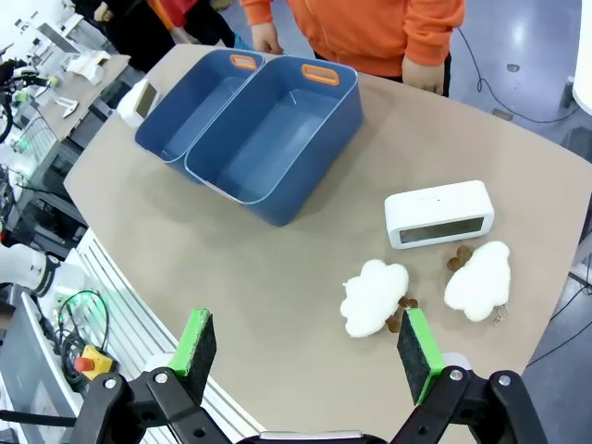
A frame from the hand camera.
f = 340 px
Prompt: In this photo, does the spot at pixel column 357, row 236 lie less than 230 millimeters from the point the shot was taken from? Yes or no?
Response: No.

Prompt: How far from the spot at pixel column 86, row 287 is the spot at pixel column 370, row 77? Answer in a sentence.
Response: The 3D distance between the spot at pixel column 370, row 77 and the spot at pixel column 86, row 287 comes to 934 millimeters.

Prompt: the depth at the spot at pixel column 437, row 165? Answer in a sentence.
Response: The image puts the spot at pixel column 437, row 165 at a depth of 475 millimeters.

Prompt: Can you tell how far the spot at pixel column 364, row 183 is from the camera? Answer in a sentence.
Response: The spot at pixel column 364, row 183 appears at a camera distance of 506 millimeters.

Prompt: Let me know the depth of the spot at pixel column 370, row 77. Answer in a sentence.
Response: The camera is separated from the spot at pixel column 370, row 77 by 593 millimeters.

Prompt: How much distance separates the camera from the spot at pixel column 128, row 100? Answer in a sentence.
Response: The image puts the spot at pixel column 128, row 100 at a depth of 769 millimeters.

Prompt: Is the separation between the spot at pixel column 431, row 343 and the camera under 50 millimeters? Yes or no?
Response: No.

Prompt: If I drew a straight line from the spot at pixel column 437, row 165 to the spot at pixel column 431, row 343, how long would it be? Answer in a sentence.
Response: The 3D distance between the spot at pixel column 437, row 165 and the spot at pixel column 431, row 343 comes to 427 millimeters.

